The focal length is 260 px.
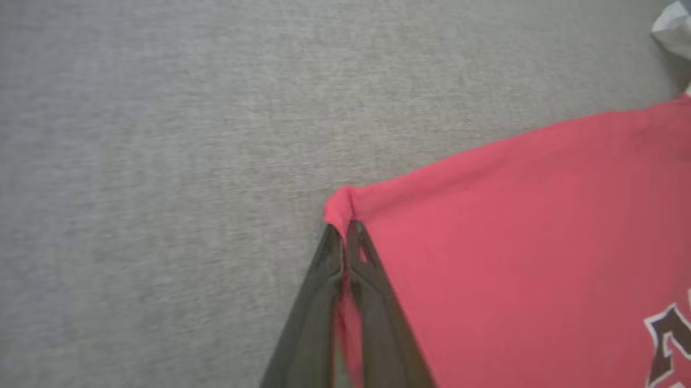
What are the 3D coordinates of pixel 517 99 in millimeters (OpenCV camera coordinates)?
(86, -53, 130)

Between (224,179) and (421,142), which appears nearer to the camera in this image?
(224,179)

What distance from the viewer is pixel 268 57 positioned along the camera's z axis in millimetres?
103

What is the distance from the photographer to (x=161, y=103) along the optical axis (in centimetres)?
9.0

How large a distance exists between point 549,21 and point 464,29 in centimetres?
6.8

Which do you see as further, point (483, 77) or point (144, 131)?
point (483, 77)

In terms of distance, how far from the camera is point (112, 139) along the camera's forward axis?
0.278 ft

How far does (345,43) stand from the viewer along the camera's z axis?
0.368 feet

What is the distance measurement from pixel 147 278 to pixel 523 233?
0.479ft

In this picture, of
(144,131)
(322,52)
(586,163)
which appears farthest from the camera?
(586,163)

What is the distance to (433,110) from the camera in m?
0.12

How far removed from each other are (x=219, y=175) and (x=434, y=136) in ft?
0.29

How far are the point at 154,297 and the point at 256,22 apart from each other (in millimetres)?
108

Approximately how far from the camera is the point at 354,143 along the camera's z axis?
104 millimetres

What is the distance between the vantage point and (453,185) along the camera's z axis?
0.365 feet

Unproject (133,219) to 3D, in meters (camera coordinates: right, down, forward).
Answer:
(-0.068, 0.004, 0.082)

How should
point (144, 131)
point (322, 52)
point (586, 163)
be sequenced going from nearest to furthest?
point (144, 131)
point (322, 52)
point (586, 163)

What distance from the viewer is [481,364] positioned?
0.10 meters

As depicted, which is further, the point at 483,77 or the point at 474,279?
the point at 483,77

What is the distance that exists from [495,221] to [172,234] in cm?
12.4

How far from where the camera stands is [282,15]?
10.8 cm

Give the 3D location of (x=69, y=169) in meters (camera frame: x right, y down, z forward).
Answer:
(-0.089, -0.012, 0.081)

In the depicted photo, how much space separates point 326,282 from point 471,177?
7.9cm
